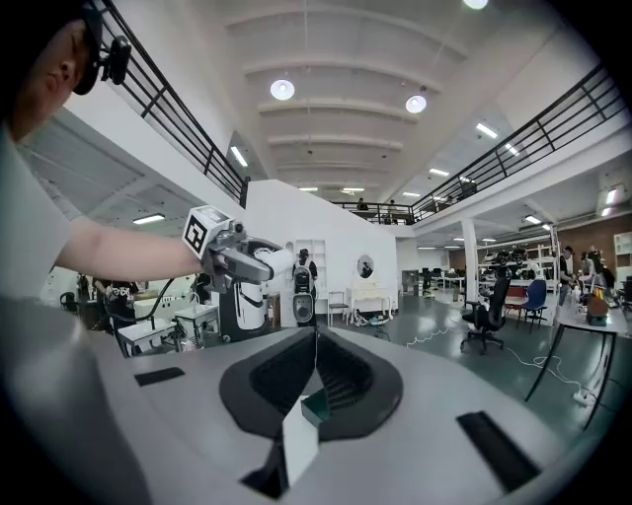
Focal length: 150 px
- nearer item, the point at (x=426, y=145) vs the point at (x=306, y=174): the point at (x=426, y=145)
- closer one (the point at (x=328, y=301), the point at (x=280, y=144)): the point at (x=328, y=301)
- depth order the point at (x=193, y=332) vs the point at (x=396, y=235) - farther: the point at (x=396, y=235)
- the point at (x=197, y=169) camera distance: 175 centimetres
